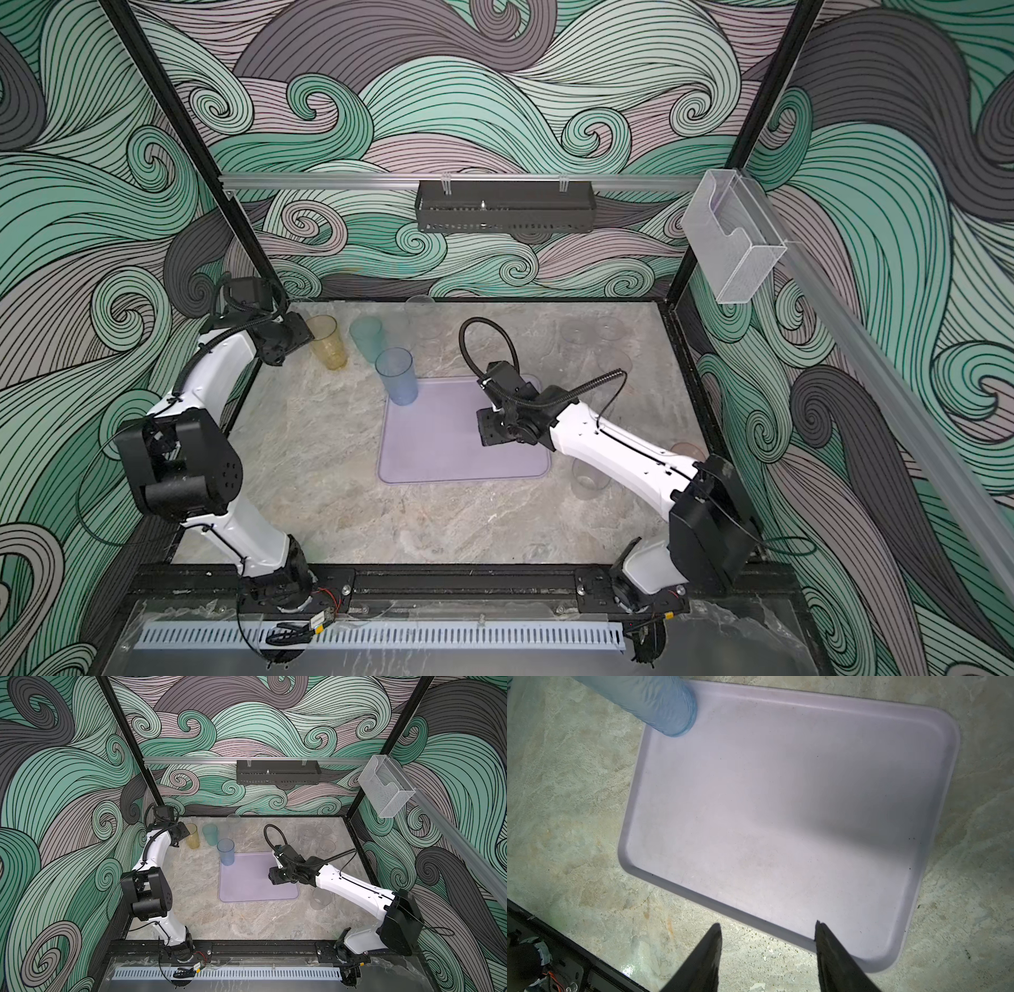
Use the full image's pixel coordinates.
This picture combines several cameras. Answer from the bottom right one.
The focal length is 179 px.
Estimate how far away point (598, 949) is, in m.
0.282
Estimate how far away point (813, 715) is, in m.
0.217
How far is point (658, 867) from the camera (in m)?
0.259
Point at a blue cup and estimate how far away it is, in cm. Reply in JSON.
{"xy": [655, 700], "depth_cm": 19.1}
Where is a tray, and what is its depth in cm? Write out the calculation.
Location: (781, 799)
Edges: (632, 782), (925, 862)
Size in pixels = √((925 - 632)² + (862 - 782)²) = 304 px
Real size ≈ 39.1 cm
Depth = focal length · real size / size in pixels = 179 · 39.1 / 304 = 23.0 cm
